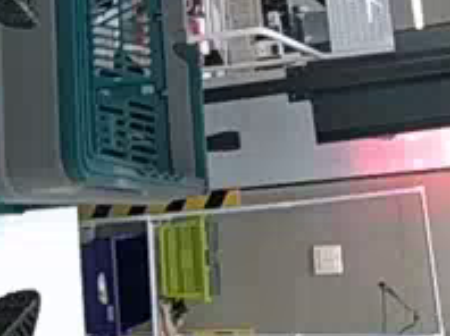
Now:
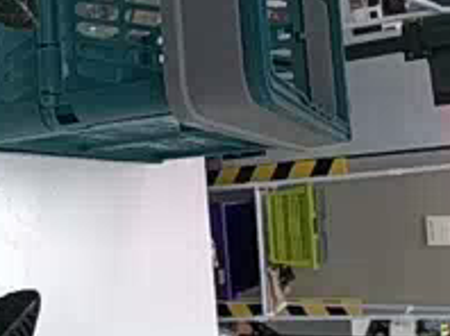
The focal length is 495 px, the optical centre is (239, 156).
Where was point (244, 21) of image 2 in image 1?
[62, 109]
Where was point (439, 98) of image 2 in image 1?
[321, 137]
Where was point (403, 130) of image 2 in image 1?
[292, 164]
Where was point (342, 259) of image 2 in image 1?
[234, 290]
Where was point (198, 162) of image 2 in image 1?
[68, 210]
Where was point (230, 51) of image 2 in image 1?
[48, 136]
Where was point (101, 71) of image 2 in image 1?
out of view
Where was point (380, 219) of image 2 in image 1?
[271, 249]
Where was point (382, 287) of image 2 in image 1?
[273, 316]
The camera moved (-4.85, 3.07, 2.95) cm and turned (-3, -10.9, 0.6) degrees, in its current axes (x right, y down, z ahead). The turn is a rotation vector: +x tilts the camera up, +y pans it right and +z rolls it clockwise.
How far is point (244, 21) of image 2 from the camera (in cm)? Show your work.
Same point in image 1: (62, 109)
Lens distortion: small
With the camera's turn undone = (62, 109) rotated by (3, 10.9, -0.6) degrees = (161, 87)
Shift in x = 161 - 244 = -83 px
Pixels from centre = 161 - 239 = -78 px
Depth = (focal length * move right - pixels from centre * move ahead) / shift = (495 * (-4.85) - (-78) * 2.95) / (-83) = (-2400.75 - (-230.1)) / (-83) = -2170.65 / (-83) = 26.2 cm
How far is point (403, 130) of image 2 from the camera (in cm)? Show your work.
Same point in image 1: (292, 164)
Lens distortion: small
With the camera's turn undone = (292, 164) rotated by (3, 10.9, -0.6) degrees = (390, 137)
Shift in x = 390 - 403 = -13 px
Pixels from centre = 390 - 239 = 151 px
Depth = (focal length * move right - pixels from centre * move ahead) / shift = (495 * (-4.85) - 151 * 2.95) / (-13) = (-2400.75 - 445.45) / (-13) = -2846.2 / (-13) = 218.9 cm
